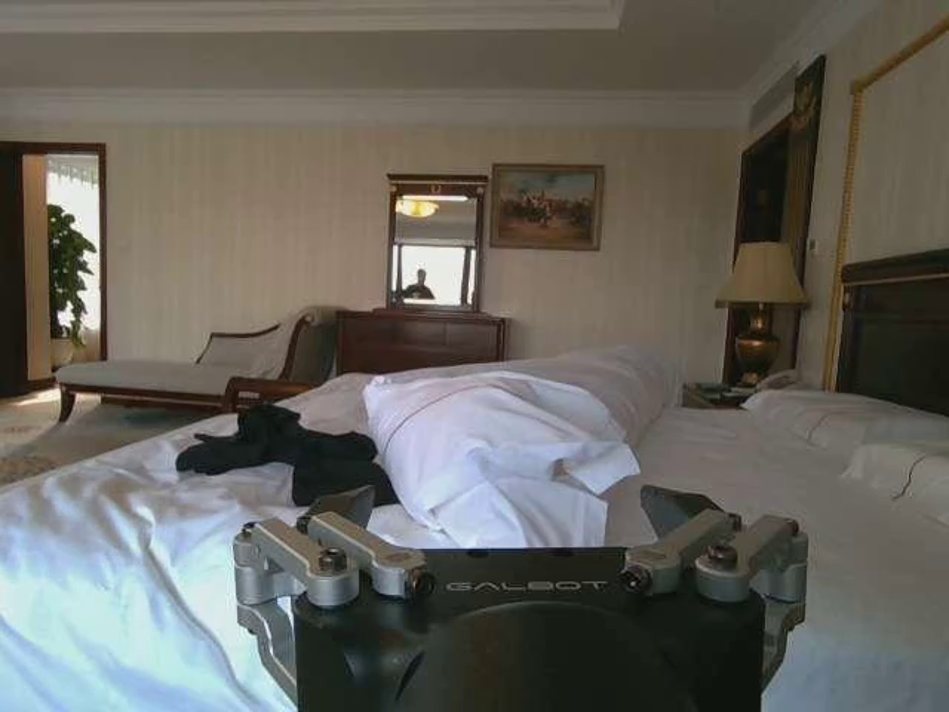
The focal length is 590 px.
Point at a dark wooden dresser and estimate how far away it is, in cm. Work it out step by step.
Position in the image: (383, 340)
Edges: (337, 341), (504, 341)
Apparent size = 504 - 337 = 167 px
True size ≈ 113.6 cm
Depth = focal length · true size / apparent size = 590 · 113.6 / 167 = 401.3 cm
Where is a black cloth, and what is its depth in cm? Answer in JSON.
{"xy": [331, 463], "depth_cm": 97.1}
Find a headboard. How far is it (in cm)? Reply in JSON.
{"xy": [894, 340], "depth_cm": 207.3}
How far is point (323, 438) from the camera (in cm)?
104.0
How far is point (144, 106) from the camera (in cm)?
444.2
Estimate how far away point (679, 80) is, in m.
3.806
